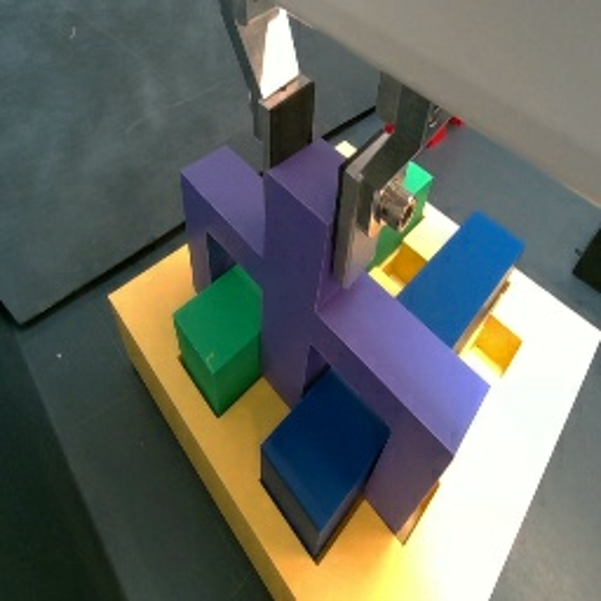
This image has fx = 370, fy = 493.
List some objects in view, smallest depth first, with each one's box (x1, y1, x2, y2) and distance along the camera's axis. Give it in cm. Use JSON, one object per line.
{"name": "blue block", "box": [261, 371, 390, 559], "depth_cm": 15.3}
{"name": "black object", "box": [0, 308, 124, 601], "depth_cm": 16.5}
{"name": "yellow board", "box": [110, 249, 599, 601], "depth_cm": 16.9}
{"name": "green block", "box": [174, 265, 263, 416], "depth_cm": 18.5}
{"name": "blue block", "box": [397, 214, 524, 347], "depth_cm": 22.0}
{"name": "green block", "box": [366, 162, 434, 270], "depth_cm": 26.7}
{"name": "black object", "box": [0, 0, 378, 324], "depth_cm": 30.4}
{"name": "black object", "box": [573, 230, 601, 291], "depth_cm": 34.1}
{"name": "red object", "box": [427, 127, 446, 148], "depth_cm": 46.6}

